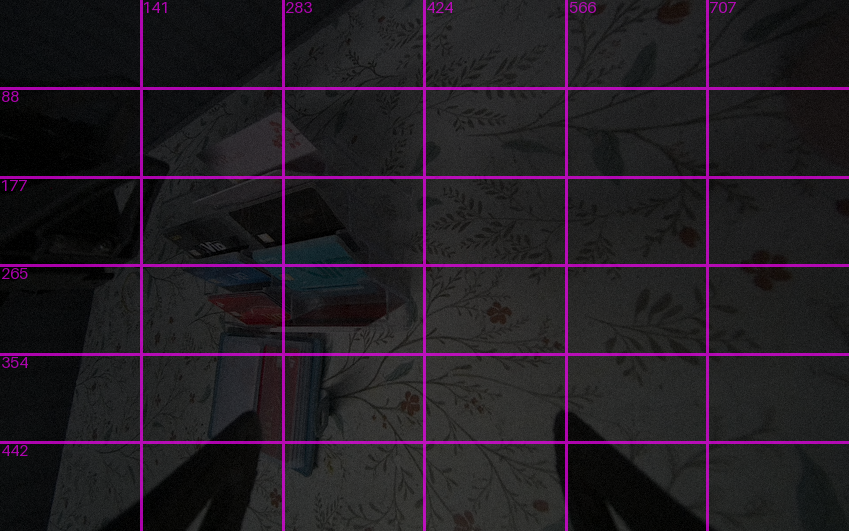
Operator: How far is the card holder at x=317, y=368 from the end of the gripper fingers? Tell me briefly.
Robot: Measured from the fingertips, the card holder at x=317, y=368 is 7.3 inches away.
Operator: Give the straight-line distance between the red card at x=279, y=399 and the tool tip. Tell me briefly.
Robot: The distance from the fingertips to the red card at x=279, y=399 is 8.5 inches.
